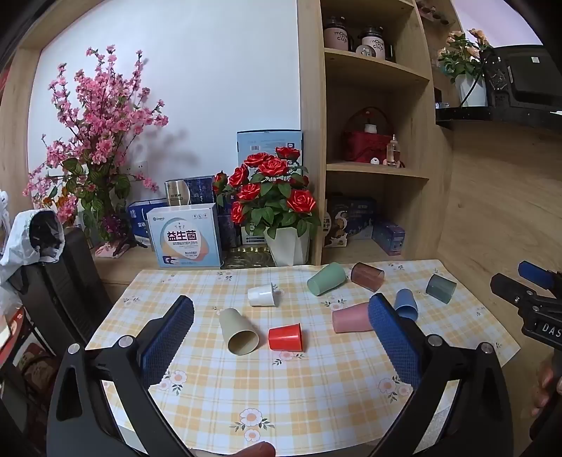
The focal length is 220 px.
* **the brown translucent cup located at (367, 276) span across:** 73 millimeters
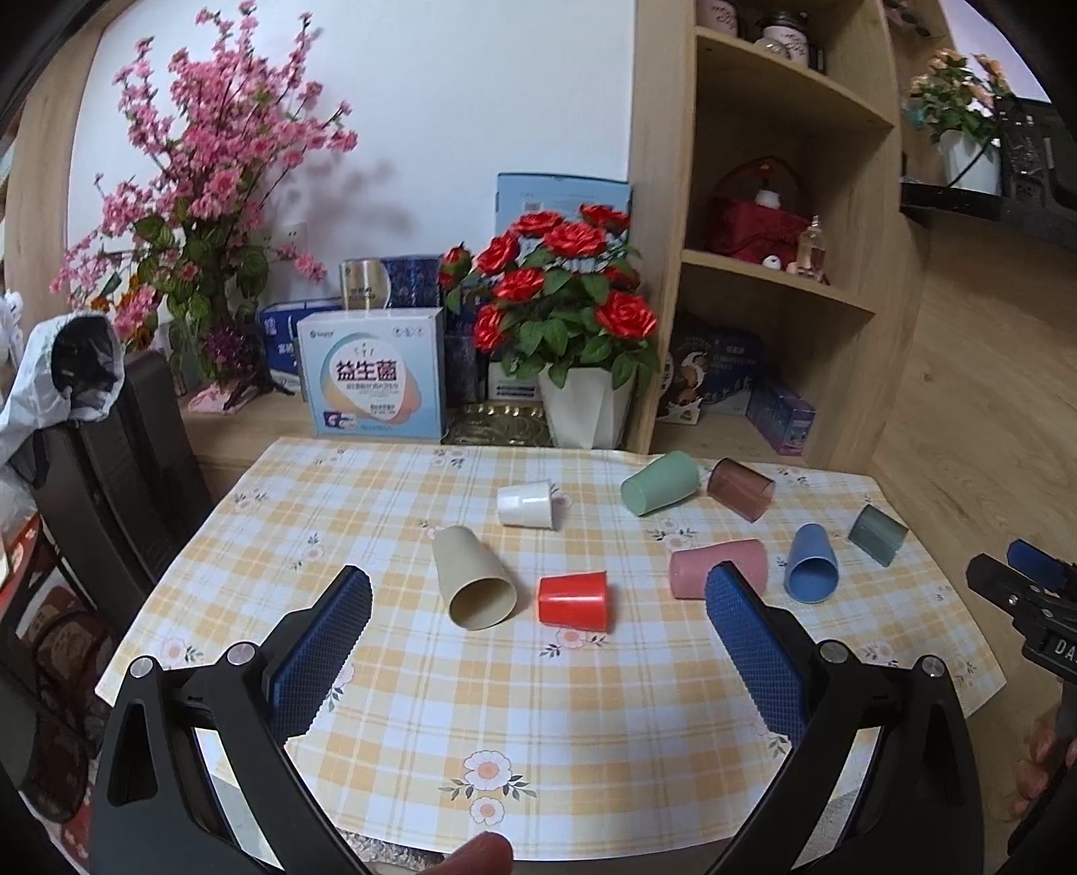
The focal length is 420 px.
* **the red cup located at (574, 600) span across:** 73 millimeters
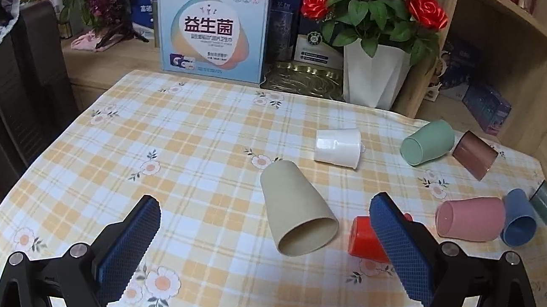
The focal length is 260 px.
* **the beige cup located at (297, 208) span across:** 65 millimeters
